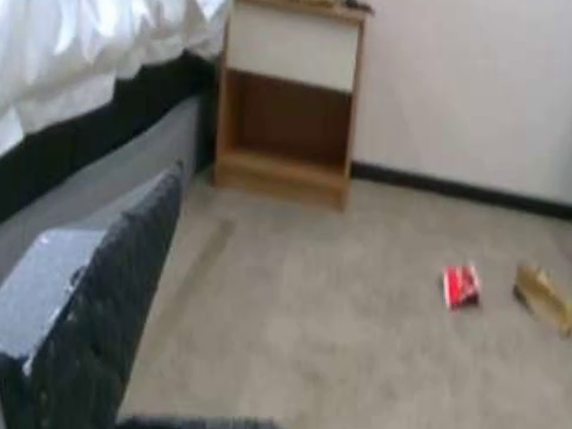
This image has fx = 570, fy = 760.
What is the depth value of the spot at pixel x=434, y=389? 3.4 feet, roughly.
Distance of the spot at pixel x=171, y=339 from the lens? Roughly 3.5 feet from the viewpoint.
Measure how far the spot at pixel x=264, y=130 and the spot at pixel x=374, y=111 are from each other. The distance is about 1.3 feet.
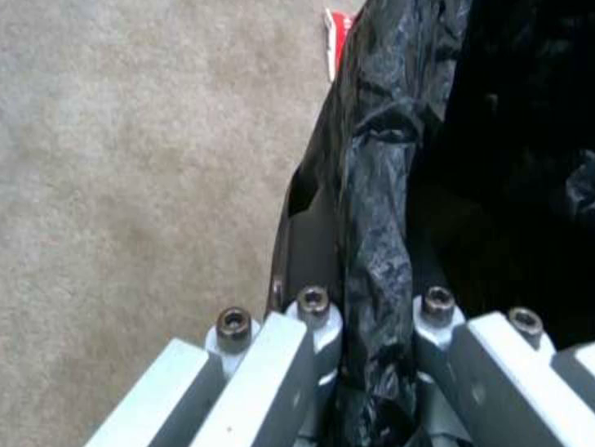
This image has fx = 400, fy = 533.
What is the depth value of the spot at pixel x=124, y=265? 1.4 feet, roughly.
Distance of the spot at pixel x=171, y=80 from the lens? Roughly 1.9 feet from the viewpoint.
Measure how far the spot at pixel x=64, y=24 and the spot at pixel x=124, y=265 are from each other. The distance is about 0.9 feet.
